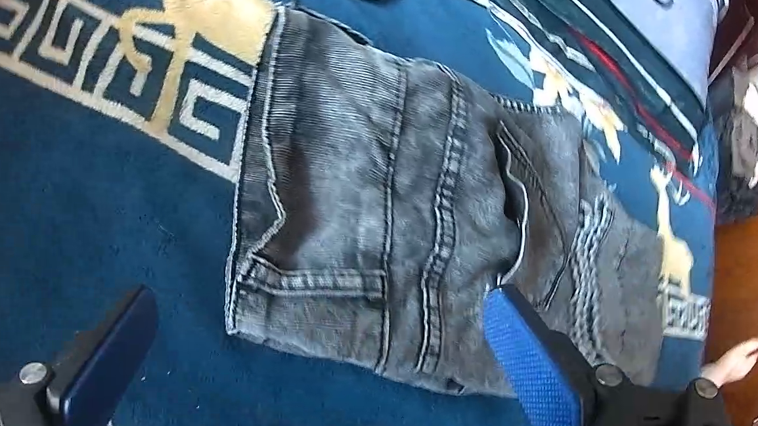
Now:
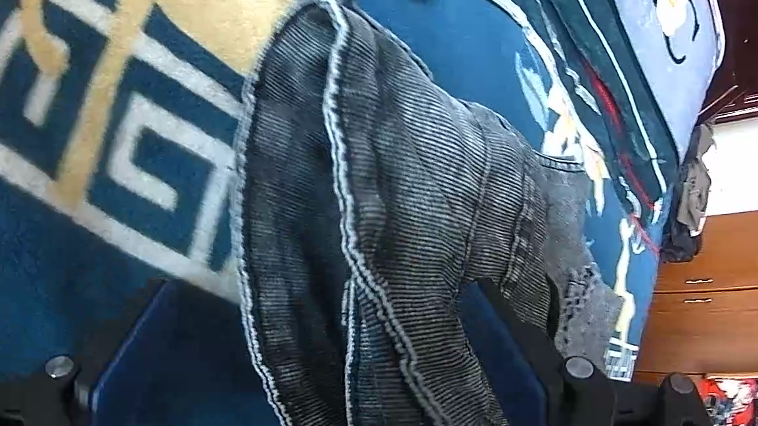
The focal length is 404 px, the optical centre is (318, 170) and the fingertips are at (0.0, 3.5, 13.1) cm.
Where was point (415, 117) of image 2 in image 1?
[336, 62]
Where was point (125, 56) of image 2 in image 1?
[183, 60]
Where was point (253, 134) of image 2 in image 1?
[255, 91]
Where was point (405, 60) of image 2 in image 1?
[334, 30]
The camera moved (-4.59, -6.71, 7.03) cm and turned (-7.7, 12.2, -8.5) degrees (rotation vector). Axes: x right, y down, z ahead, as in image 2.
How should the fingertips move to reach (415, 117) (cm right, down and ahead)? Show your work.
In image 1: (336, 62)
Lens distortion: small
Corrected for the turn = (336, 62) rotated by (7.7, -12.2, 8.5) degrees = (269, -2)
Shift in x = 269 - 415 = -146 px
Pixels from centre = 269 - 318 = -49 px
Depth = (focal length * move right - pixels from centre * move ahead) / shift = (404 * (-4.59) - (-49) * 7.03) / (-146) = (-1854.36 - (-344.47)) / (-146) = -1509.89 / (-146) = 10.3 cm
Right of the camera = (x - centre x) * depth / focal length = (415 - 318) * 10.3 / 404 = 2.5 cm
Down from the camera = (y - centre y) * depth / focal length = (117 - 170) * 10.3 / 404 = -1.4 cm
From the fingertips = (right, down, depth) - fingertips = (2.5, -1.4, 10.3) - (0.0, 3.5, 13.1) = (2.5, -4.9, -2.8) cm
If I closed now, would that point be between the fingertips? no
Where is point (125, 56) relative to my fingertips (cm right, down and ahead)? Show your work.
In image 1: (183, 60)
Lens distortion: large, but it has little effect on this depth
Corrected for the turn = (183, 60) rotated by (7.7, -12.2, 8.5) degrees = (94, -45)
Shift in y = -45 - 56 = -101 px
Pixels from centre = -45 - 170 = -215 px
Depth = (focal length * move down - pixels from centre * move ahead) / shift = (404 * (-6.71) - (-215) * 7.03) / (-101) = (-2710.84 - (-1511.45)) / (-101) = -1199.39 / (-101) = 11.9 cm
Right of the camera: about -6.4 cm
Down from the camera: about -3.8 cm
From the fingertips = (right, down, depth) - fingertips = (-6.4, -3.8, 11.9) - (0.0, 3.5, 13.1) = (-6.4, -7.3, -1.2) cm
If I closed now, would that point be between the fingertips? no
